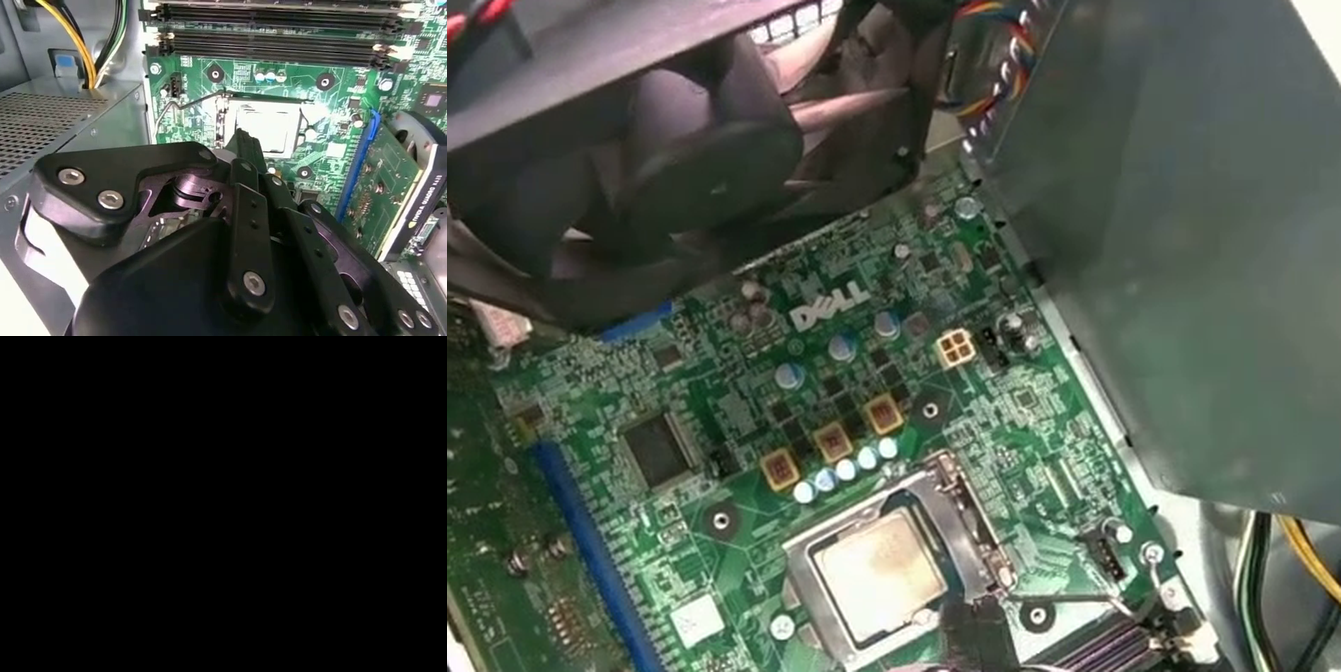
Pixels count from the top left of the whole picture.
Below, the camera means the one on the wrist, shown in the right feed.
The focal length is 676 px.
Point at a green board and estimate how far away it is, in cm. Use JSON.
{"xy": [712, 425], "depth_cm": 21.8}
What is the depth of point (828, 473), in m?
0.21
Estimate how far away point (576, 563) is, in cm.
19.2
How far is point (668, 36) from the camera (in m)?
0.08
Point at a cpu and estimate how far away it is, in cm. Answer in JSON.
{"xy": [881, 575], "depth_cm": 21.1}
